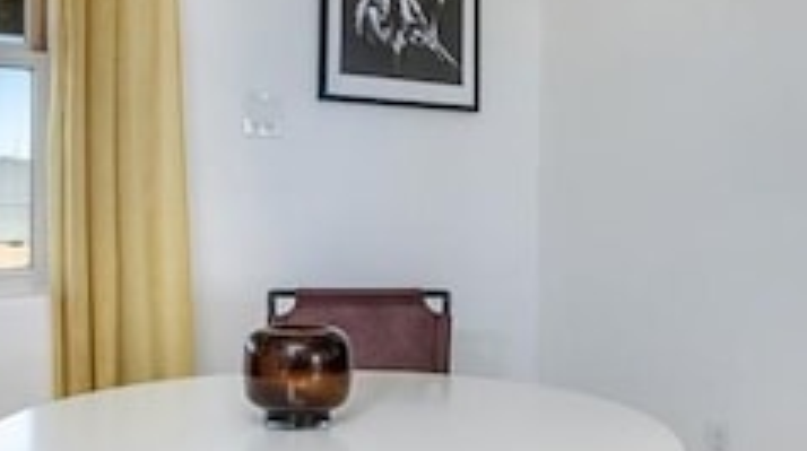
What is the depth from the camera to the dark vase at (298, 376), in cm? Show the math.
Opposite edges: (244, 376), (351, 376)
Real size across the line of sight ≈ 17.2 cm
Size in pixels = 351 − 244 = 107 px
Focal length ≈ 980 px
Distance from the camera = focal length × real size / size in pixels = 980 × 17.2 / 107 = 157.5 cm
